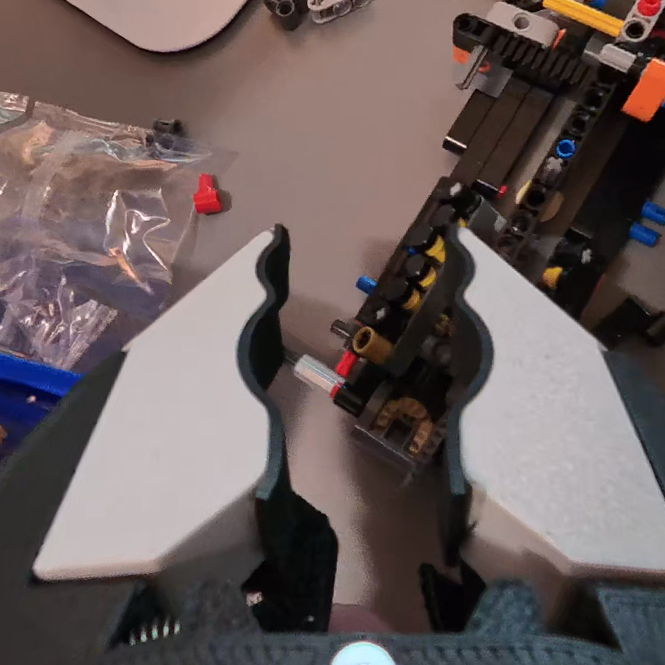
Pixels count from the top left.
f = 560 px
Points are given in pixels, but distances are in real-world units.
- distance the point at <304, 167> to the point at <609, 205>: 103 mm
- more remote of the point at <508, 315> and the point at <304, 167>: the point at <304, 167>
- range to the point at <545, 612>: 66 mm
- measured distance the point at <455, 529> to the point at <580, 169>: 129 mm
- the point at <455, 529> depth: 76 mm
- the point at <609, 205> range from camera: 163 mm
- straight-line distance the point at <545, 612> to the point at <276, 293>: 82 mm
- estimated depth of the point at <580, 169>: 161 mm
